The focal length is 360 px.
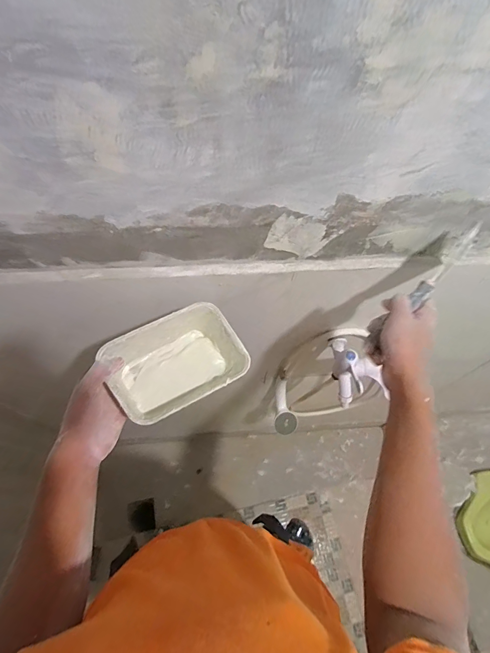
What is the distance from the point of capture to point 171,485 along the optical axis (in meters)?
1.388

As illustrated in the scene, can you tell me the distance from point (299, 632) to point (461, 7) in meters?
0.482

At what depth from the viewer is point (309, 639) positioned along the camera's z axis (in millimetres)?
246

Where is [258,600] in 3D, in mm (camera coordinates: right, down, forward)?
(11, 215, 281)

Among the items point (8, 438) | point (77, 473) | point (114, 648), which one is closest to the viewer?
point (114, 648)

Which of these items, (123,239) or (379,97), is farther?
(123,239)

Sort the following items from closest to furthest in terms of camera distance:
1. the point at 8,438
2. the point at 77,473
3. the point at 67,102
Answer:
the point at 67,102, the point at 77,473, the point at 8,438

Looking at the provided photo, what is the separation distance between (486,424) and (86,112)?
5.523ft

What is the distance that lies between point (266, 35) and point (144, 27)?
95 millimetres

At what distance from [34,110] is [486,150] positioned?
0.462m

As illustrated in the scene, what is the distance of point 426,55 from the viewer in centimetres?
31.0

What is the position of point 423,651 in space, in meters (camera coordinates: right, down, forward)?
(0.135, 0.247, 0.272)

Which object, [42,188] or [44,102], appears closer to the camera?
[44,102]

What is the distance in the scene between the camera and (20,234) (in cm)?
44.8

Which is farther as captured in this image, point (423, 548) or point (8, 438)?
point (8, 438)

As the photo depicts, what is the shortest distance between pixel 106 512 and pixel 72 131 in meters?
1.349

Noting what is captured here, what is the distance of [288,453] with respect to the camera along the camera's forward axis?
4.763 ft

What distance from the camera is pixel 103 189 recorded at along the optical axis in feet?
1.308

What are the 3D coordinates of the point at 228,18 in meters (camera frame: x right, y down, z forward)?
(-0.012, -0.235, 0.274)

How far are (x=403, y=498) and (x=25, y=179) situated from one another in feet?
1.703

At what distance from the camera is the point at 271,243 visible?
0.500m

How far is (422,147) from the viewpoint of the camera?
0.389 meters

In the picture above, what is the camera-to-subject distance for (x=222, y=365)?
0.539 metres
